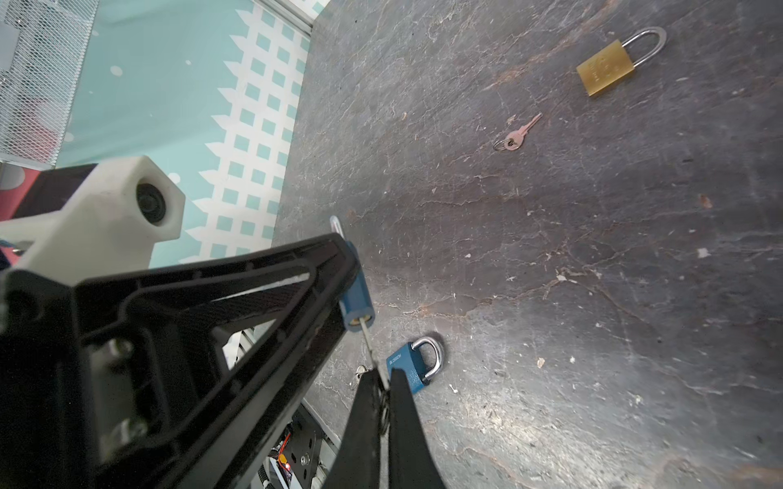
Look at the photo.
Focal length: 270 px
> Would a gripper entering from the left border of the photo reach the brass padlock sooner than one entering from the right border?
no
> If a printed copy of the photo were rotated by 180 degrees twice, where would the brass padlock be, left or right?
right
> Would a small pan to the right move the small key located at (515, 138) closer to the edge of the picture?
no
